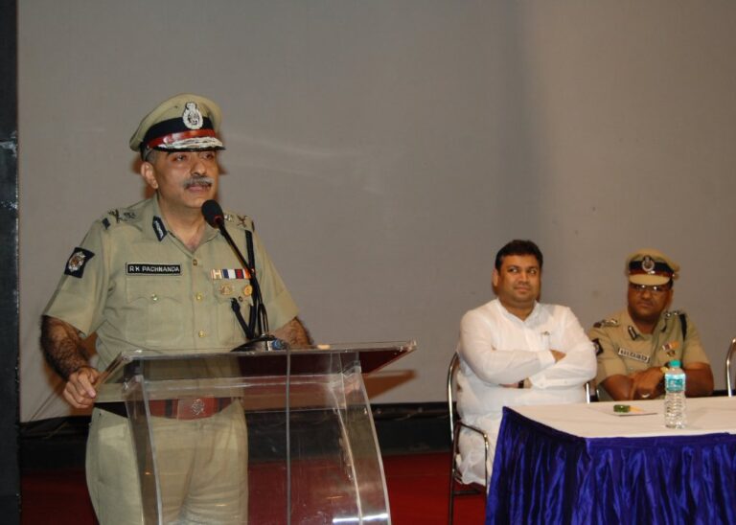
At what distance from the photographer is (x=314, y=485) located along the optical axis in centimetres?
208

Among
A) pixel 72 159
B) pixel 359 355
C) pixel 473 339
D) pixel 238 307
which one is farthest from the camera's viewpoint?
pixel 72 159

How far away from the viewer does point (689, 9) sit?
6941 mm

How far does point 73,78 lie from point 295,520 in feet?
14.8

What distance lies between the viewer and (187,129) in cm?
281

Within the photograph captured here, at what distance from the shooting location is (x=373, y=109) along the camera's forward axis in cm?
629

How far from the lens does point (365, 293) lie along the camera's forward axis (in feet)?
20.5

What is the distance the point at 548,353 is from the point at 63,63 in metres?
3.73

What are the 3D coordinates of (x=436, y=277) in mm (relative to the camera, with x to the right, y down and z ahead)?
(509, 110, 6375)

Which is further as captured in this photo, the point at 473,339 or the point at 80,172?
the point at 80,172

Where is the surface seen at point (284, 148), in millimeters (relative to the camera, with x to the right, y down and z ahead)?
(-597, -815, 6102)

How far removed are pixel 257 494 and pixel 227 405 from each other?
0.74 feet

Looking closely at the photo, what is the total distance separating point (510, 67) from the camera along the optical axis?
21.6 ft

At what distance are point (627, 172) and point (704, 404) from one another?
3429mm

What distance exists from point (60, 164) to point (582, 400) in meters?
3.69

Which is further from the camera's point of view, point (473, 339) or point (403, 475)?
point (403, 475)

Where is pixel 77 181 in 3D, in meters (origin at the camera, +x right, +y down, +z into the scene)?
(-1.95, -0.54, 5.75)

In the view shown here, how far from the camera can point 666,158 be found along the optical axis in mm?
6828

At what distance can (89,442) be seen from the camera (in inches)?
99.2

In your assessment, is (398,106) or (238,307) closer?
(238,307)

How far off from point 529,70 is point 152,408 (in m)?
5.27

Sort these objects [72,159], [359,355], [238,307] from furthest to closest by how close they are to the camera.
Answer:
1. [72,159]
2. [238,307]
3. [359,355]

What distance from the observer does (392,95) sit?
20.7ft
